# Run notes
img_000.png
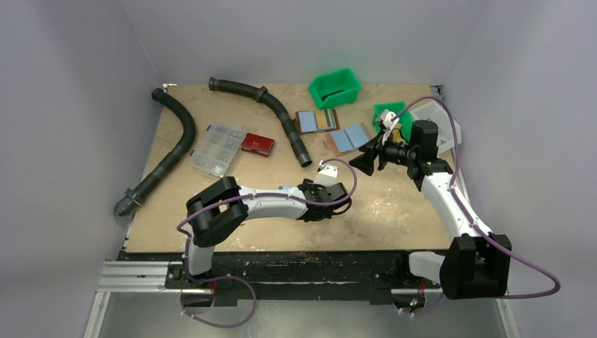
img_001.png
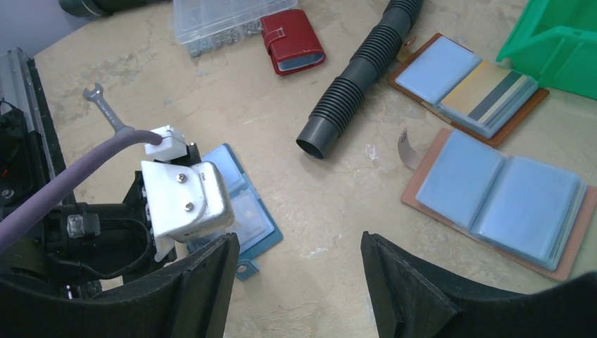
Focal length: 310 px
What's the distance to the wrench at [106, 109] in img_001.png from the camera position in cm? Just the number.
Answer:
49.5
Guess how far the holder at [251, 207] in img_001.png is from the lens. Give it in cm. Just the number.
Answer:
35.7
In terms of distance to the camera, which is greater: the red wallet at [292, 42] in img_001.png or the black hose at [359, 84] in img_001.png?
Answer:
red wallet
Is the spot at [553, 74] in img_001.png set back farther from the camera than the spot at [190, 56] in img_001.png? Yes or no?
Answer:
No.
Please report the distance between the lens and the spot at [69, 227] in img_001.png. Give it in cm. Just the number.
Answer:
19.7
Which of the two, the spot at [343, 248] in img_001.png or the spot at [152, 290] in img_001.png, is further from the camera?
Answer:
spot at [343, 248] in img_001.png
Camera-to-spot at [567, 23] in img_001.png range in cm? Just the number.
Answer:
38.3
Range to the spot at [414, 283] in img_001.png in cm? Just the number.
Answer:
8.1
